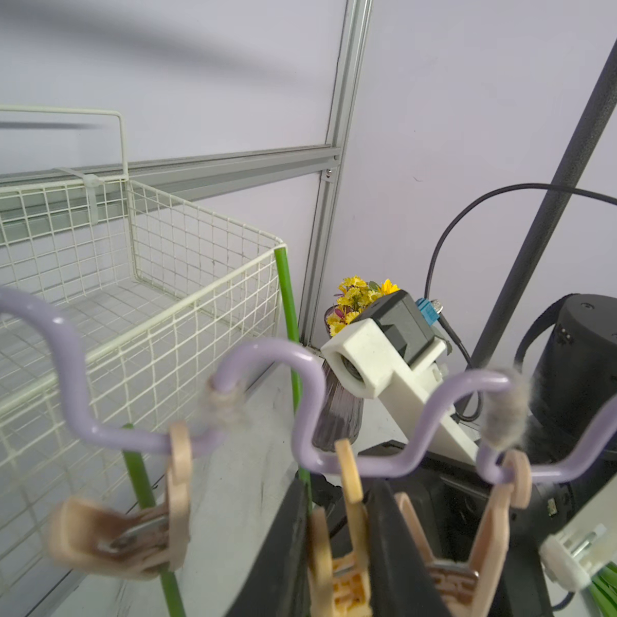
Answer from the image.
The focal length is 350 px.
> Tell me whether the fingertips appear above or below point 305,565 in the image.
Above
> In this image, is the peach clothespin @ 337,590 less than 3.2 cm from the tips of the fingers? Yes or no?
Yes
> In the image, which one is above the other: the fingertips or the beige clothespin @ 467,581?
The fingertips
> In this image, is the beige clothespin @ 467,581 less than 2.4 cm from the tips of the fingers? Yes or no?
No
